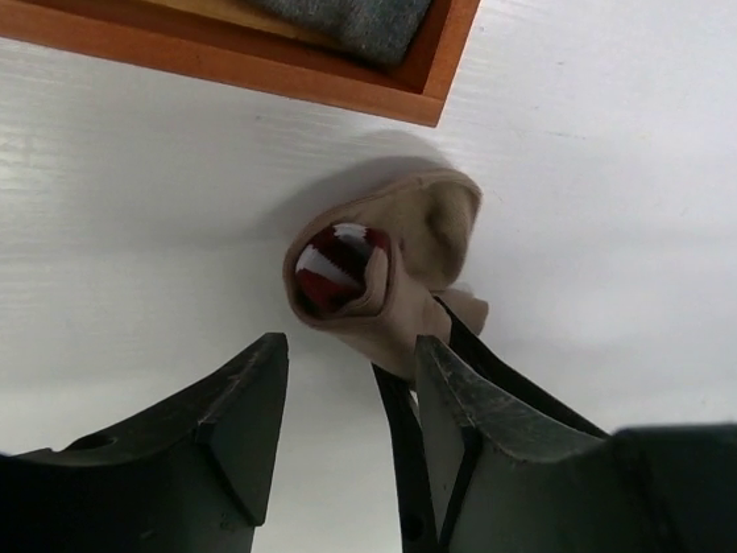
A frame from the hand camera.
What's the distance from my viewpoint to the surface at 715,145? Answer in a sentence.
The surface at 715,145 sits 23.1 cm from the camera.
How far back from the lens is the surface at 663,339? Answer in a sentence.
The depth of the surface at 663,339 is 30.6 cm.
The surface at 418,75 is how far from the camera? Answer in a sentence.
In camera coordinates, the surface at 418,75 has a depth of 12.2 cm.
